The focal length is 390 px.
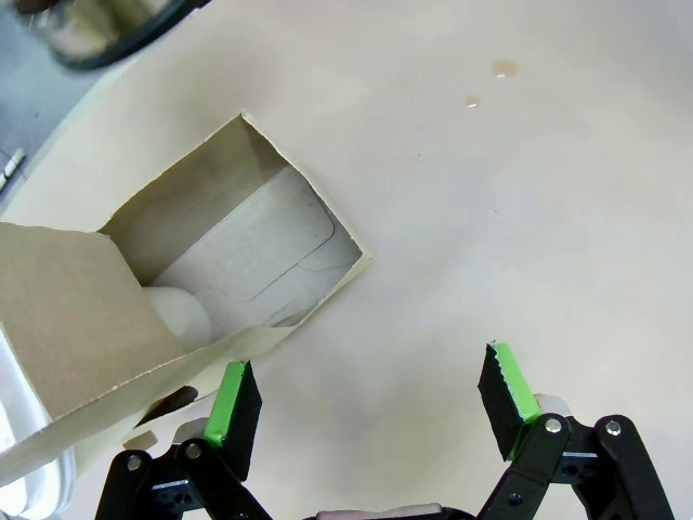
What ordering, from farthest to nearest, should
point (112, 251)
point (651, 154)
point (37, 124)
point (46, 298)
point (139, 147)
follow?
point (37, 124)
point (139, 147)
point (651, 154)
point (112, 251)
point (46, 298)

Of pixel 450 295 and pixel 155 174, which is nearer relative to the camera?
pixel 450 295

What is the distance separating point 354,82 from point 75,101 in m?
1.608

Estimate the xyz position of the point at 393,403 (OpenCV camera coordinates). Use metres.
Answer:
(0.029, 0.086, 0.233)

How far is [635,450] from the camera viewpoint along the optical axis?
7.4 centimetres

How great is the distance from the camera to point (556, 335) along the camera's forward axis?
0.221 meters

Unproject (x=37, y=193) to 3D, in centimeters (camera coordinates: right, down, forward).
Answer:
(-29.4, -6.9, 28.8)

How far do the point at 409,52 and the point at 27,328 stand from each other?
26.8cm

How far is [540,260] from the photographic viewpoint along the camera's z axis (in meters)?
0.225

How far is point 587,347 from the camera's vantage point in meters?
0.217

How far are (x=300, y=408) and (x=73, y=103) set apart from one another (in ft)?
5.516

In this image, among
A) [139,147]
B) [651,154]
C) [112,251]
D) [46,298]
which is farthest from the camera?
[139,147]

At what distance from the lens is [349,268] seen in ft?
0.793

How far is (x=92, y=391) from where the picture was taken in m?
0.098

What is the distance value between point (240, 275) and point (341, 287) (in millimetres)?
67

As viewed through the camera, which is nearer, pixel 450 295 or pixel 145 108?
pixel 450 295

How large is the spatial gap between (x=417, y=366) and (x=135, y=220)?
183mm

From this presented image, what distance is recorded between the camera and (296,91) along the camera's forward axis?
0.255m

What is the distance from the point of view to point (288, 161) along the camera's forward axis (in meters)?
0.242

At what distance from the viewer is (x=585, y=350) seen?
0.713 ft

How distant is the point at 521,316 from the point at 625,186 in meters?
0.120

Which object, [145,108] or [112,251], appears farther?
[145,108]

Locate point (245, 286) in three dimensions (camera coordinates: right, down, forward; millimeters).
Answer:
(-66, 14, 251)
